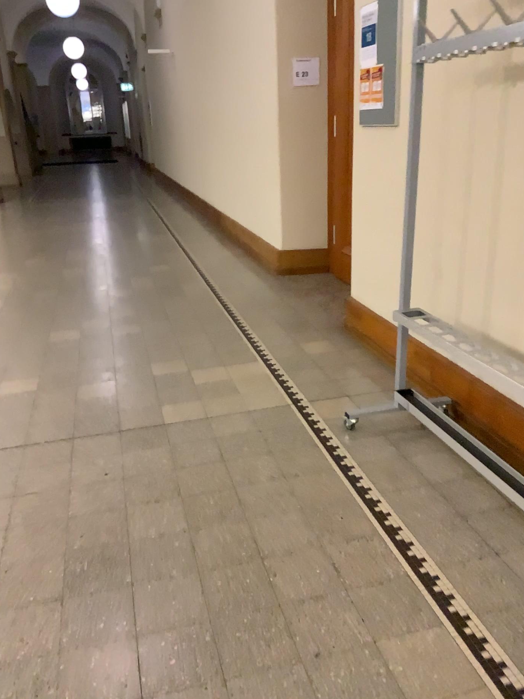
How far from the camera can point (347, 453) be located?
2.47m

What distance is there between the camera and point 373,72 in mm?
3154

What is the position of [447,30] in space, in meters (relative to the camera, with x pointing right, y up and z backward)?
(0.68, 1.18, -2.22)

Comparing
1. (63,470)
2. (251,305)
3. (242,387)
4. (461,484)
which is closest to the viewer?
(461,484)

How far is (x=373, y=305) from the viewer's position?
364 cm

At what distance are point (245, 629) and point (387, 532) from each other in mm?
596

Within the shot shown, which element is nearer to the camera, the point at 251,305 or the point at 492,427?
the point at 492,427

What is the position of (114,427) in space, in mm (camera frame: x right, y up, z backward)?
(-661, -351, -2732)

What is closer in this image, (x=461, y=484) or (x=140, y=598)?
(x=140, y=598)

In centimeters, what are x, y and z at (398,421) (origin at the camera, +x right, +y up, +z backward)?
(60, -32, -269)

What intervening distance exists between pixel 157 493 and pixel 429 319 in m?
1.38

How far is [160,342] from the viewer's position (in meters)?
3.74

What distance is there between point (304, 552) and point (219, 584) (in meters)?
0.29

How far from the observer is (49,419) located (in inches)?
111

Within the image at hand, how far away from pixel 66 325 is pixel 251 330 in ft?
4.16

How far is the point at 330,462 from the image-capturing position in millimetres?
2406

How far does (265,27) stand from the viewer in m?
4.73

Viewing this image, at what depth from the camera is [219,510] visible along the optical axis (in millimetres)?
2143

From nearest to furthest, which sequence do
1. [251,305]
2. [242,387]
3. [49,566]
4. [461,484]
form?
[49,566], [461,484], [242,387], [251,305]

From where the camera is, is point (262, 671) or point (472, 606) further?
point (472, 606)

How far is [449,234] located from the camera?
2658 millimetres

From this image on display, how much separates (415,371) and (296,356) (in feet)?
2.66

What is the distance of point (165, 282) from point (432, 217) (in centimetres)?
271
